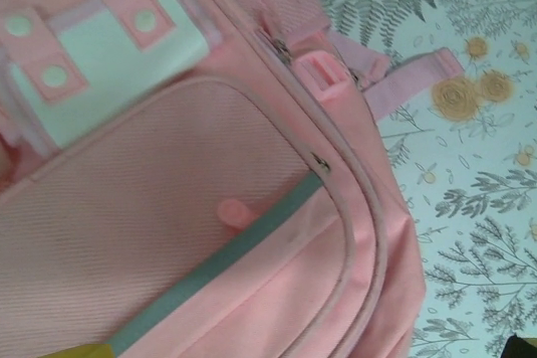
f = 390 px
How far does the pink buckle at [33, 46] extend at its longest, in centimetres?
5.6
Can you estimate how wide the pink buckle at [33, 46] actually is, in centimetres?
2.4
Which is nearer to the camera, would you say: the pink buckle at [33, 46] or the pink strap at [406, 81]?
pink buckle
